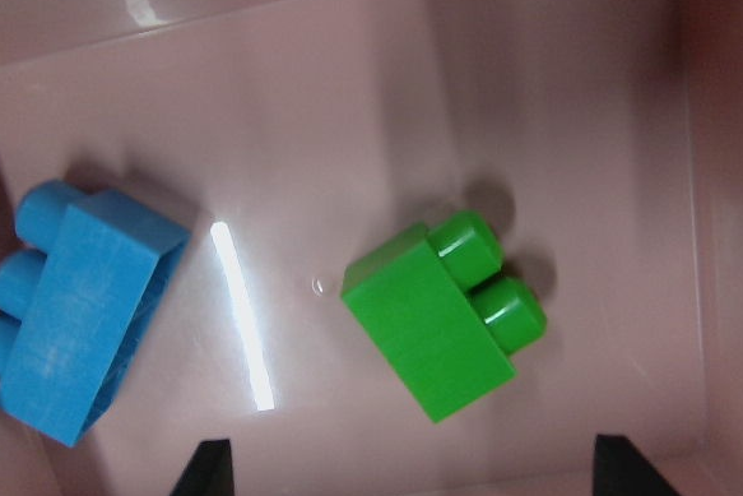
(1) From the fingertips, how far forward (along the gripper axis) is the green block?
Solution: Roughly 2.4 in.
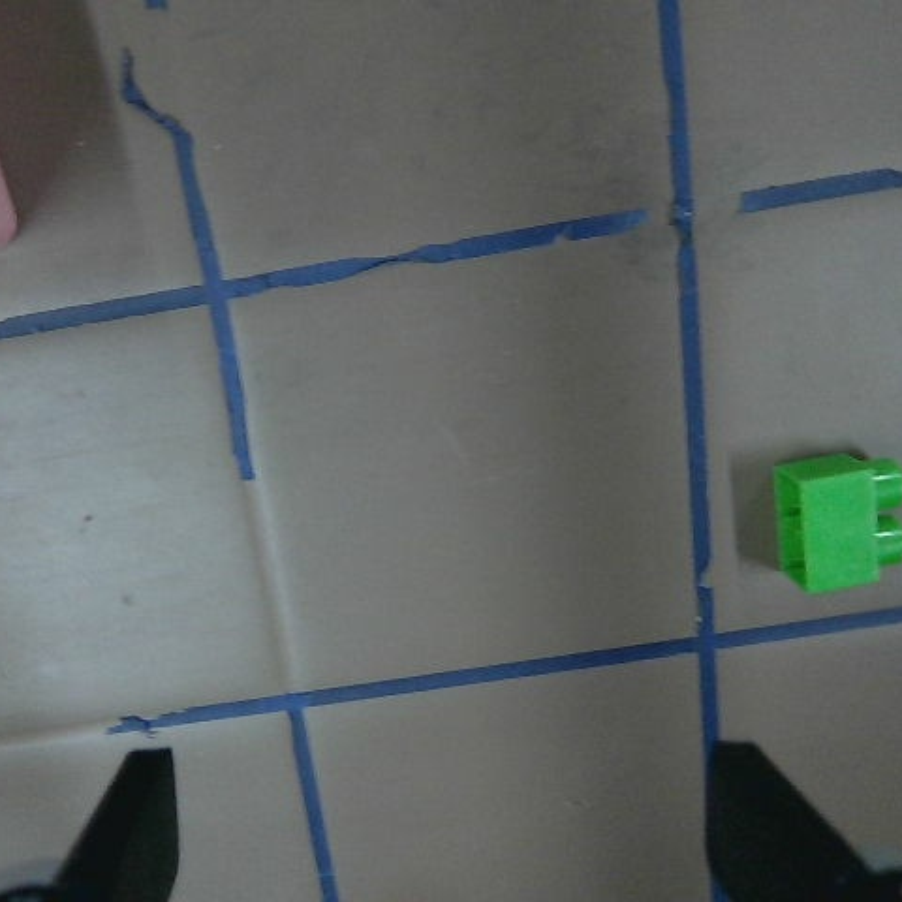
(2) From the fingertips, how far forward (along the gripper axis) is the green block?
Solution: Roughly 11.3 in.
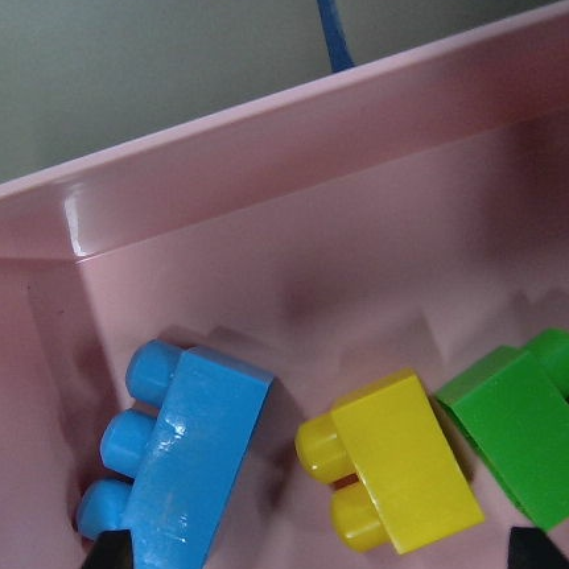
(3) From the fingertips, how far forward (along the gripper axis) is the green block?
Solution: Roughly 3.1 in.
